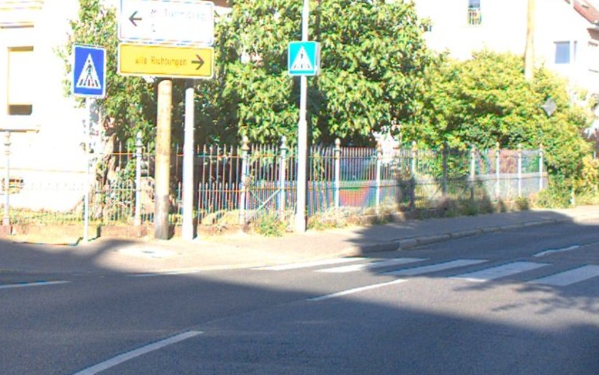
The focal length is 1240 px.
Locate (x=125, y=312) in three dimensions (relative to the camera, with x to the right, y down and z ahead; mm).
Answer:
(-1680, 1150, 12006)

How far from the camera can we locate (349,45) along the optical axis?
27.0 meters

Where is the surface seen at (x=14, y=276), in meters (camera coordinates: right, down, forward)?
(-3.83, 1.15, 16.52)

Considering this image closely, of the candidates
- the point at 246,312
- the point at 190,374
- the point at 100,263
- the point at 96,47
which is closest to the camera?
the point at 190,374

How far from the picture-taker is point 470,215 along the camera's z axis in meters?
31.1

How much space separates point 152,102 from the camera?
23042 millimetres

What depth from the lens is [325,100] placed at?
25660 millimetres

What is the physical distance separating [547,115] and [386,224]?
13638 mm

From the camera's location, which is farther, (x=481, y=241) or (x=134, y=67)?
(x=481, y=241)

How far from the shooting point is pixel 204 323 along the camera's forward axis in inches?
444

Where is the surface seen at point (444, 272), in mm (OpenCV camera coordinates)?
(1977, 1091, 17397)

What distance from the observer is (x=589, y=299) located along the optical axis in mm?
14228

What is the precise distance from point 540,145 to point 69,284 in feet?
83.8

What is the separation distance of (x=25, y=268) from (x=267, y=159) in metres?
7.70

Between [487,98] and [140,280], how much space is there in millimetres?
24456

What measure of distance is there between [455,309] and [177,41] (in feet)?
30.1

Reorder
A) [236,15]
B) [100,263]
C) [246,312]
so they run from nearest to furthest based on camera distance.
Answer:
[246,312] < [100,263] < [236,15]

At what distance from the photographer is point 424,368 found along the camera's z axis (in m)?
9.30

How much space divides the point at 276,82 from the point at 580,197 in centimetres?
1927

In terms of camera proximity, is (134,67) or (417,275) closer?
(417,275)

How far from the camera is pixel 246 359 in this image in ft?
31.0

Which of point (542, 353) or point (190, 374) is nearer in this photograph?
point (190, 374)

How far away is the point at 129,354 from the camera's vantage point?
30.7 ft
